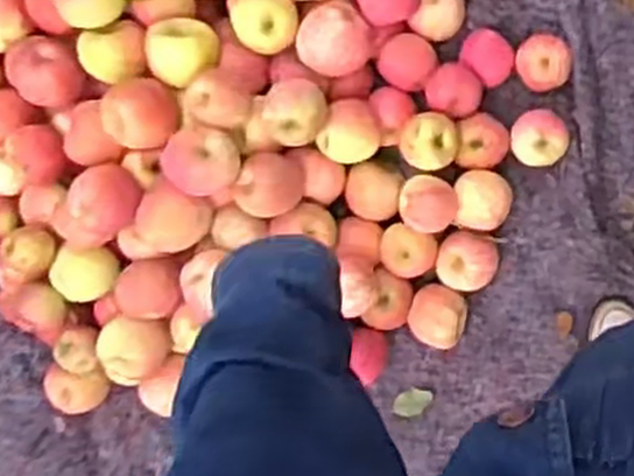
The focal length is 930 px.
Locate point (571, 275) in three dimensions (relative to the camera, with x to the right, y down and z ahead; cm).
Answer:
(35.3, 5.5, 126.0)

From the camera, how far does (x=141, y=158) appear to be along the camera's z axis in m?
1.38

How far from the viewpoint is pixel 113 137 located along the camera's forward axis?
137.3 centimetres

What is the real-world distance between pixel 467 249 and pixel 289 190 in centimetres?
25.3

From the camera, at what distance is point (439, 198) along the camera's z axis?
1.24m

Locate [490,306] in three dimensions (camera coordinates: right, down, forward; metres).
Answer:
(0.247, 0.099, 1.315)

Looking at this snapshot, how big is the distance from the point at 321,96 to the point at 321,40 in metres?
0.07

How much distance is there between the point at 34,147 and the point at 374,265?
50.0 centimetres

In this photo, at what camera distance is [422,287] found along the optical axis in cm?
131.1

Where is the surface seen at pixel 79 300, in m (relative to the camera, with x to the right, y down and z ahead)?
(-0.322, 0.085, 1.440)

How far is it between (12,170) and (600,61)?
83.7 cm

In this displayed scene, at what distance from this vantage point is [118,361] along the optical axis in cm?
144.5

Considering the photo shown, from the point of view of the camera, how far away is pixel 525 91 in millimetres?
1236

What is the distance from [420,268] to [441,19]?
0.35 m

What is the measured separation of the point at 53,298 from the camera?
1.48 metres

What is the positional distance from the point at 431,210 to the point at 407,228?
6.3 cm

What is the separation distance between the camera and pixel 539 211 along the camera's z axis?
4.186ft

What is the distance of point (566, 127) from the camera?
124.6 cm
